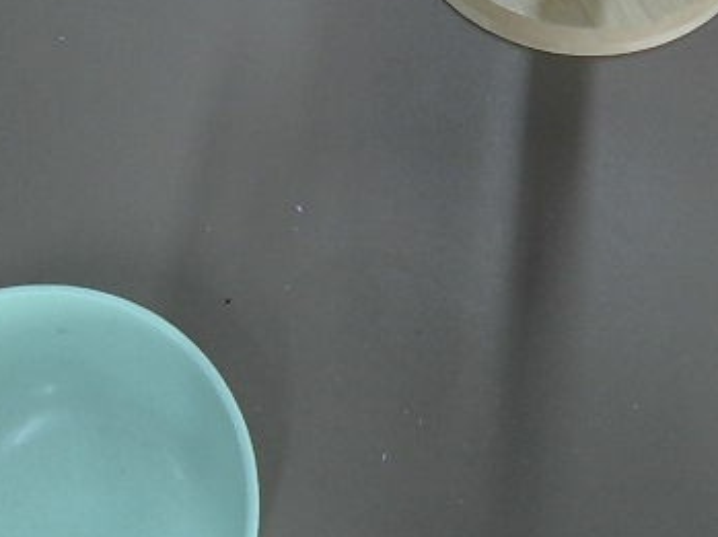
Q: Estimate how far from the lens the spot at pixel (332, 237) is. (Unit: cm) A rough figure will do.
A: Approximately 35 cm.
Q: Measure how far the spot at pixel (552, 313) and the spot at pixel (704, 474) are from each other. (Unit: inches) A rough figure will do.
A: It's about 3 in.
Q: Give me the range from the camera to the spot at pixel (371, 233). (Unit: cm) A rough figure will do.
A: That's 35 cm.
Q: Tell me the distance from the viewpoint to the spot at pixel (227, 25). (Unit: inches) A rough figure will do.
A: I'd say 15 in.
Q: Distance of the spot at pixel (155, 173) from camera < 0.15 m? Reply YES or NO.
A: NO
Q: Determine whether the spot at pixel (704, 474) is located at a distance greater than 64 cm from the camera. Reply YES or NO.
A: NO
